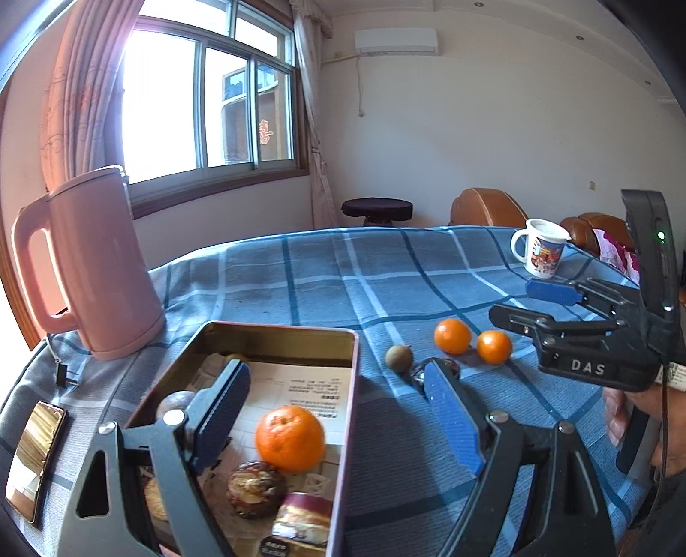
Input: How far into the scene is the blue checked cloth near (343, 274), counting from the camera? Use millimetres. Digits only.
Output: 389
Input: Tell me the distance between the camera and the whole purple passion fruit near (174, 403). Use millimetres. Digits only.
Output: 140
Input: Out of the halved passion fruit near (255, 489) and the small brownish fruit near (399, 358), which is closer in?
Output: halved passion fruit
